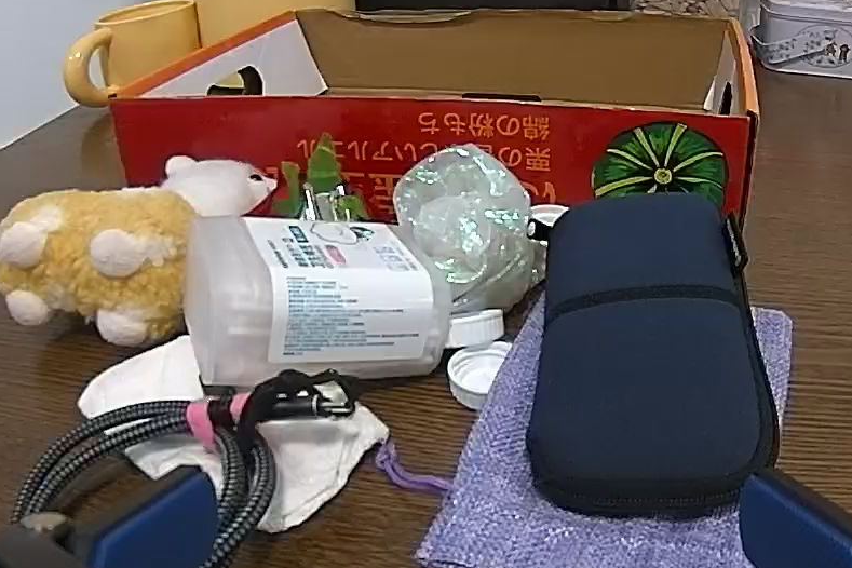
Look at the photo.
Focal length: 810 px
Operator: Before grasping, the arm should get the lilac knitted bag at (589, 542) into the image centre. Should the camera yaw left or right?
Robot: right
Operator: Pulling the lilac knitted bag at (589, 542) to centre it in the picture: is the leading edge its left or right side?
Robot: left
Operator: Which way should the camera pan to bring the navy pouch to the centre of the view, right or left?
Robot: right
